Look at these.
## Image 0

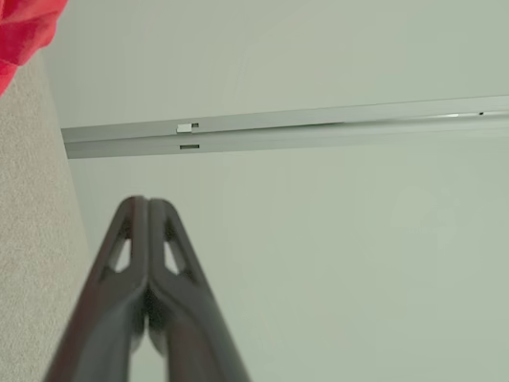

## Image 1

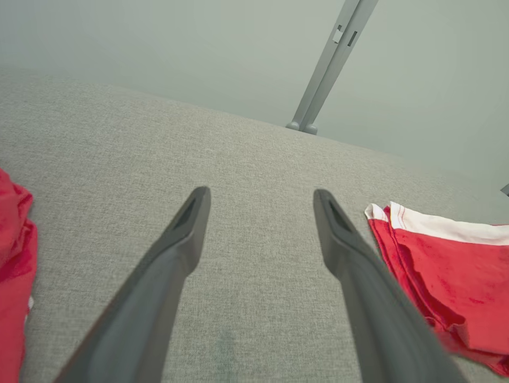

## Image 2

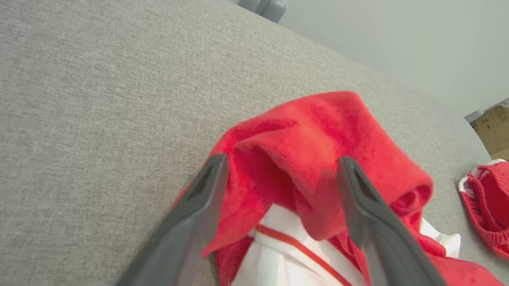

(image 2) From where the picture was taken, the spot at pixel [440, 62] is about 737 mm away.
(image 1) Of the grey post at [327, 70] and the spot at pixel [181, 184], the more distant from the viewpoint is the grey post at [327, 70].
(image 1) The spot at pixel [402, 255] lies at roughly 263 mm from the camera.
